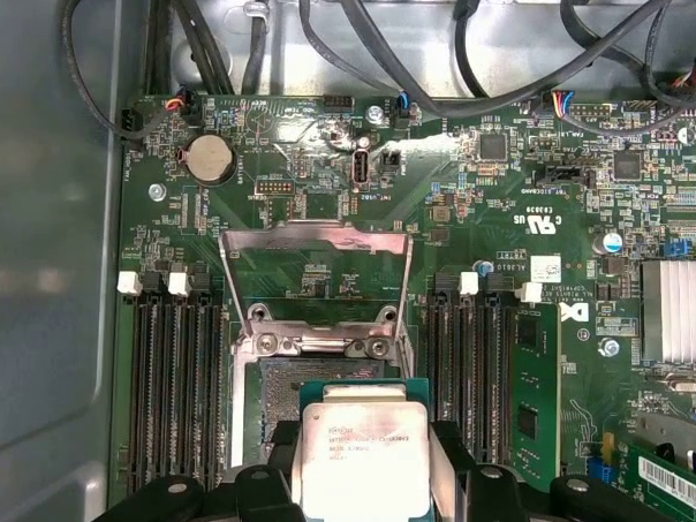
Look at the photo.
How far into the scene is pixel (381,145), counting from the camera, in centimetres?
about 20.0 centimetres
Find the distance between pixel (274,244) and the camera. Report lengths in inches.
about 7.7 inches
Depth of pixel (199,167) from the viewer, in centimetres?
about 19.3 centimetres
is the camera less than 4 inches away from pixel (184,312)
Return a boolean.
false
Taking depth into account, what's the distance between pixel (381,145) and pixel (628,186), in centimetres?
about 10.8 centimetres
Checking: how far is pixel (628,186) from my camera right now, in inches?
about 7.8 inches
